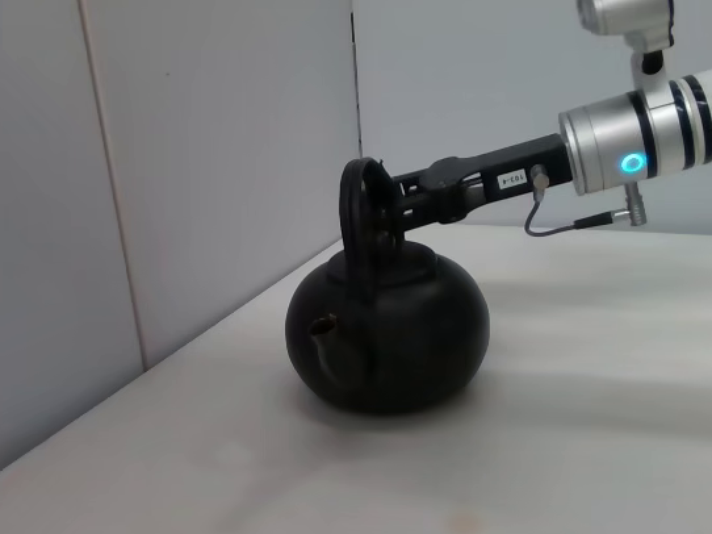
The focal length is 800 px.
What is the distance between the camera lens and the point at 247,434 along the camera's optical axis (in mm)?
499

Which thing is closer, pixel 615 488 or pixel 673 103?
pixel 615 488

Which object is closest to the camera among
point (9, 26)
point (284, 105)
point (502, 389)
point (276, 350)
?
point (9, 26)

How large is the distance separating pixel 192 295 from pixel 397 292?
9.06 inches

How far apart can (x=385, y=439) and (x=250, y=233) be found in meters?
0.292

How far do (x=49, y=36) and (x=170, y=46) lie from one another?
0.115m

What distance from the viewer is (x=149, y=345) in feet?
1.972

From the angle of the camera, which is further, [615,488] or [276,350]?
[276,350]

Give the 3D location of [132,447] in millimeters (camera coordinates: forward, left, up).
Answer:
(494, 139, -113)

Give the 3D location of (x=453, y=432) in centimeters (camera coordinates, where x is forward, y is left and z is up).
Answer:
(48.2, -5.9, -9.9)

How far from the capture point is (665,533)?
1.257ft

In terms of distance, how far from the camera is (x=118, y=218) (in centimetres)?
56.0

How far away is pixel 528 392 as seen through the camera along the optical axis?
52.1 centimetres

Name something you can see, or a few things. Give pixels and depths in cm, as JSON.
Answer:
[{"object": "matte-black teapot", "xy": [388, 333], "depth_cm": 46.6}]

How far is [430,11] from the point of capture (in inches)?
32.32

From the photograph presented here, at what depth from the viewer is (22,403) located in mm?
498

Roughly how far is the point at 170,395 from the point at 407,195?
218 millimetres

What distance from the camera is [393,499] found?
1.388 feet
